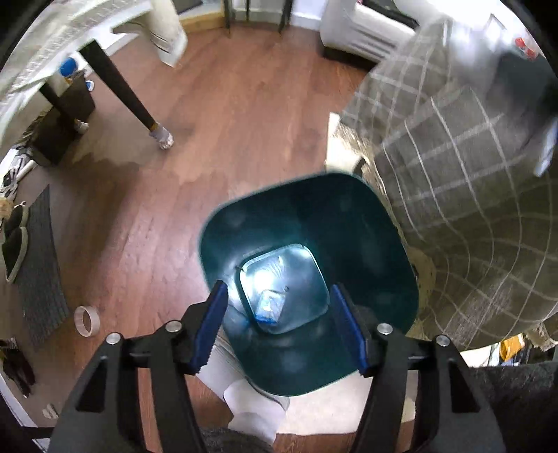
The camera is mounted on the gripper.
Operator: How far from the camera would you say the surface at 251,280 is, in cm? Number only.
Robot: 47
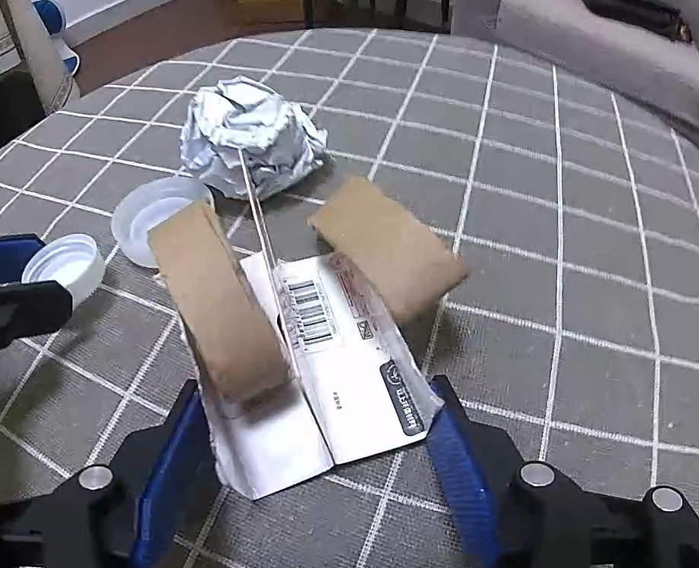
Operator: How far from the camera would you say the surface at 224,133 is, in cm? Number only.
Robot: 15
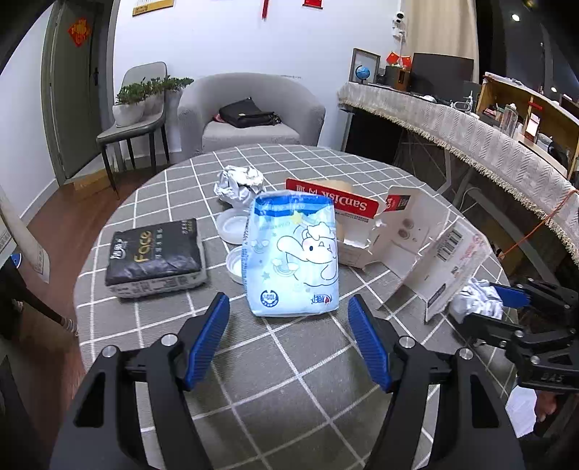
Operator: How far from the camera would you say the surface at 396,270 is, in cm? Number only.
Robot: 17
